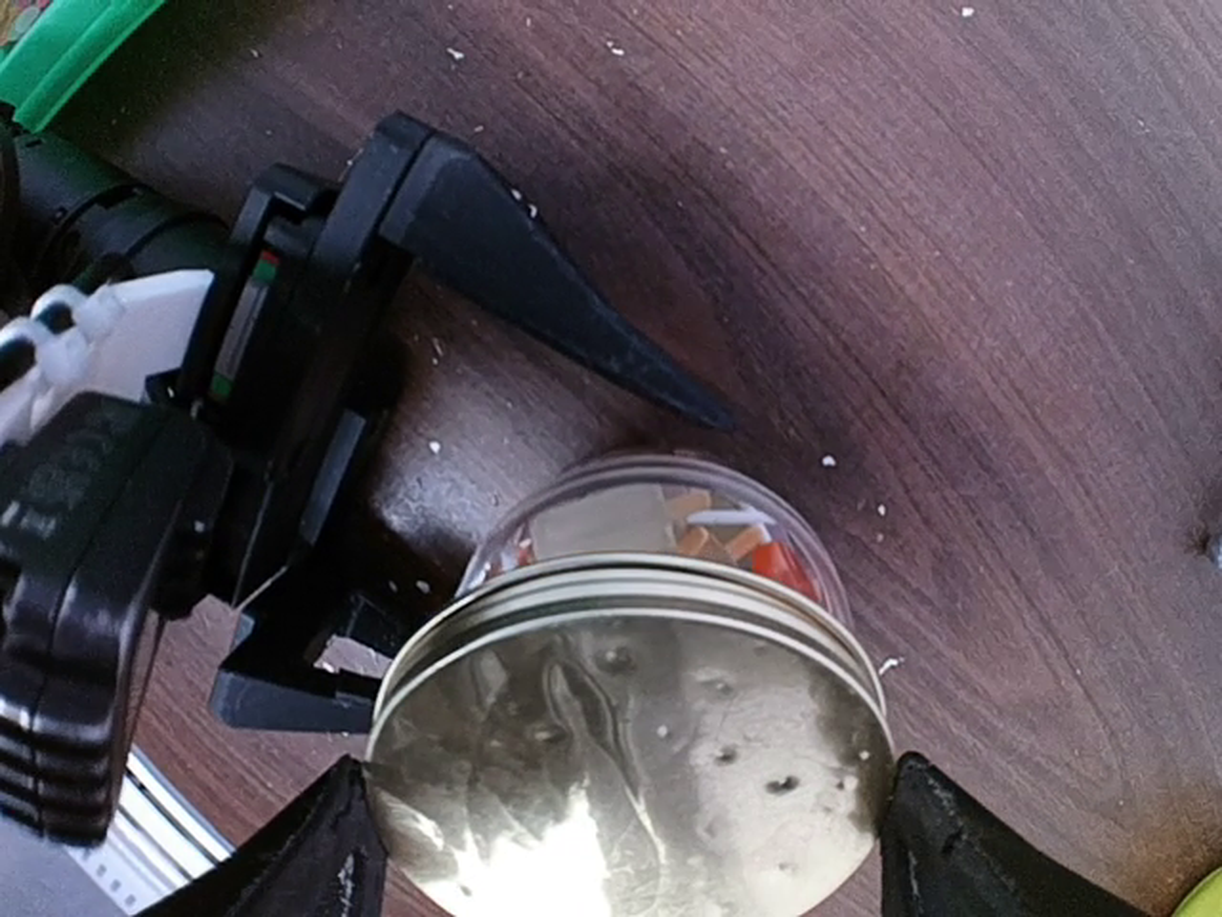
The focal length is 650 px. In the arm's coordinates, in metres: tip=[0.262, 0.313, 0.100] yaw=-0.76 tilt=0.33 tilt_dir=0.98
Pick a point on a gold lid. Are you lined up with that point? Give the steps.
Gold lid: pixel (621, 734)
Where the gripper would land: (631, 801)
Error right in the image ~ 0.000 m
Error up in the image ~ 0.018 m
Image right, in the arm's axes = (cos(yaw), sin(yaw)) = (cos(-0.76), sin(-0.76)) = (0.725, -0.689)
Image up, in the arm's axes = (-sin(yaw), cos(yaw)) = (0.689, 0.725)
Move = error right * image right + error up * image up = 0.000 * (0.725, -0.689) + 0.018 * (0.689, 0.725) = (0.012, 0.013) m
New position = tip + move = (0.262, 0.313) + (0.012, 0.013) = (0.274, 0.326) m
Length of the move = sqrt(0.012**2 + 0.013**2) = 0.018 m
Lined up (within 0.02 m)? 0.018 < 0.02, so yes
